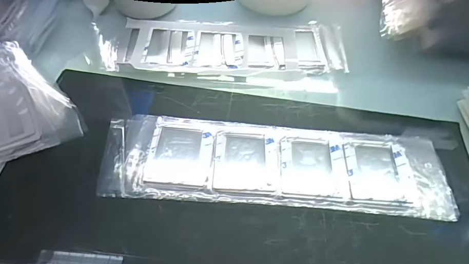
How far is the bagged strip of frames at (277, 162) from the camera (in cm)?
32.3
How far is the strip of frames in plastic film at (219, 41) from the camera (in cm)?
41.7
